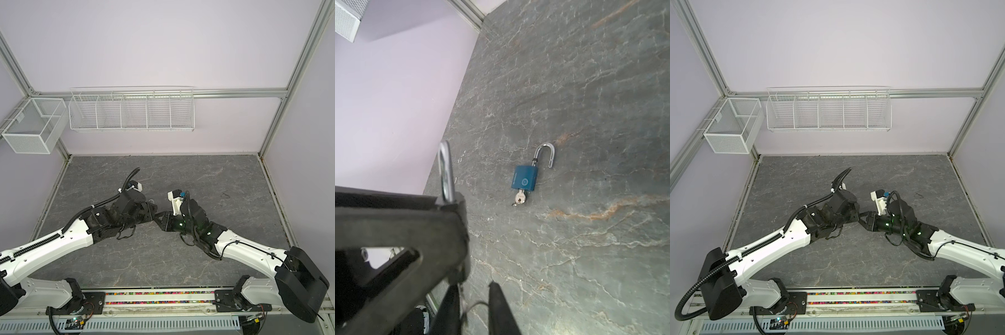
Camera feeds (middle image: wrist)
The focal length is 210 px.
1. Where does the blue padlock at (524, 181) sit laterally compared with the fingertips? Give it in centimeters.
right 8.0
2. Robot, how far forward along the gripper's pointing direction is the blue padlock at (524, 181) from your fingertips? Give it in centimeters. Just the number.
21.2
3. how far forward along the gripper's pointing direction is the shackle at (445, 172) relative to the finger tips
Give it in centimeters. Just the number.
0.9
